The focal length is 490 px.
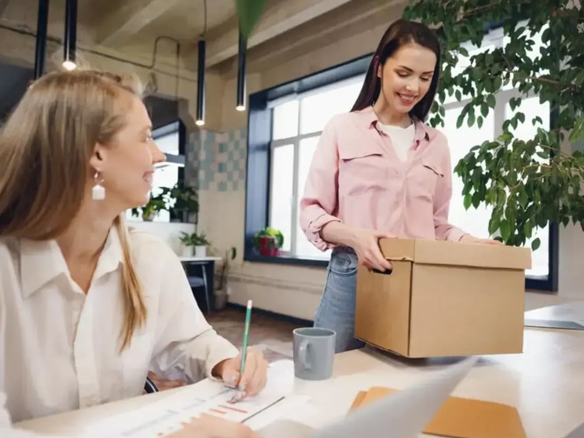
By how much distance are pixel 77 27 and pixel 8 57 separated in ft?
2.31

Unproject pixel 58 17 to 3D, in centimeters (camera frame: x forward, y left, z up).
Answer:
(468, 222, 192)

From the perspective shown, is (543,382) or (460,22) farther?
(460,22)

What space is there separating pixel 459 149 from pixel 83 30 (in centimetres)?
388

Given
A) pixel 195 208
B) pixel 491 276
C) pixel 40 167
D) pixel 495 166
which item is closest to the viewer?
pixel 40 167

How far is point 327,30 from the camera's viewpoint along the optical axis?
439 centimetres

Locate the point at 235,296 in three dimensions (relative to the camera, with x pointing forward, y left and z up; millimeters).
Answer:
(5469, 633, -873)

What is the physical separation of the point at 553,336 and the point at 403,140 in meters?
0.69

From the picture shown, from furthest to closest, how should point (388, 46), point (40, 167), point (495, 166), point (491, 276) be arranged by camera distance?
point (495, 166)
point (388, 46)
point (491, 276)
point (40, 167)

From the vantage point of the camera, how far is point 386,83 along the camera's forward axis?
1252 mm

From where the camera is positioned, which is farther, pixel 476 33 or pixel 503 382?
pixel 476 33

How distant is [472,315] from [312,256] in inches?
152

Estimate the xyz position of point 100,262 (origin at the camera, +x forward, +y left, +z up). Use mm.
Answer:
(908, 353, -81)

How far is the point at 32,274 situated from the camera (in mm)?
810

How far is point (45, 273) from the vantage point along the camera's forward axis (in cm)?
82

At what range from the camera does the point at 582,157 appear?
5.41 ft

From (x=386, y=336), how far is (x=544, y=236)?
223cm

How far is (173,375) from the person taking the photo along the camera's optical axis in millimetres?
1062

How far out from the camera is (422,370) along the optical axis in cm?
95

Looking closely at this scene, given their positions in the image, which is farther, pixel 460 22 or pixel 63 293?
pixel 460 22

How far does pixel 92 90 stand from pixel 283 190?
442 centimetres

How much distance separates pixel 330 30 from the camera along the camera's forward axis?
14.3ft

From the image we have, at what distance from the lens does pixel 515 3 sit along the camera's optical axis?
191 cm
